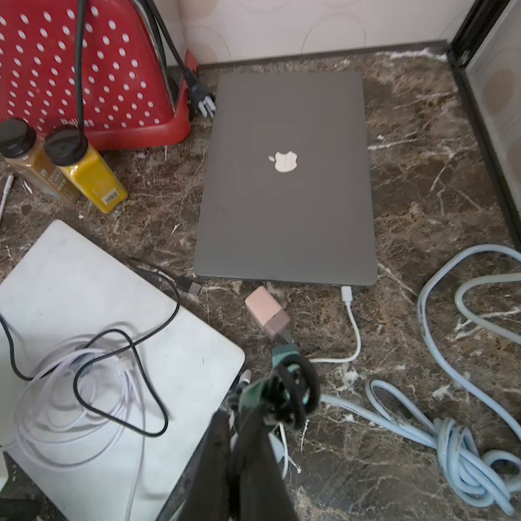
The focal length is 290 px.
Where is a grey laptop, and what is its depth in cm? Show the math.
Position in the image: (285, 219)
Edges: (206, 174), (369, 179)
Size in the image = sqrt((369 - 206)^2 + (179 - 174)^2) = 163 px
Real size ≈ 21.0 cm
Distance from the camera = focal length * real size / size in the image = 290 * 21.0 / 163 = 37.4 cm
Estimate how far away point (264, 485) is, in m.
0.064
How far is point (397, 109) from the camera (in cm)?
41.5
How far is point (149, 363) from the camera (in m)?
0.318
